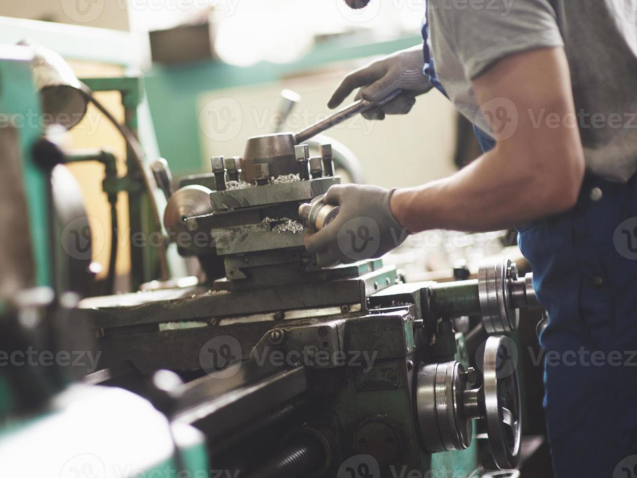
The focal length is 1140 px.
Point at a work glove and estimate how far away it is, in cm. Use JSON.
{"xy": [386, 83], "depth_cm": 166.2}
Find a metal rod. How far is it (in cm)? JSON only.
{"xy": [343, 116], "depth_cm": 164.3}
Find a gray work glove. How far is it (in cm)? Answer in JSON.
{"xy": [356, 226], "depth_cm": 140.1}
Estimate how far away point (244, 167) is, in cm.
155.2
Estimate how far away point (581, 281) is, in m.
1.36
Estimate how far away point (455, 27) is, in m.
1.27
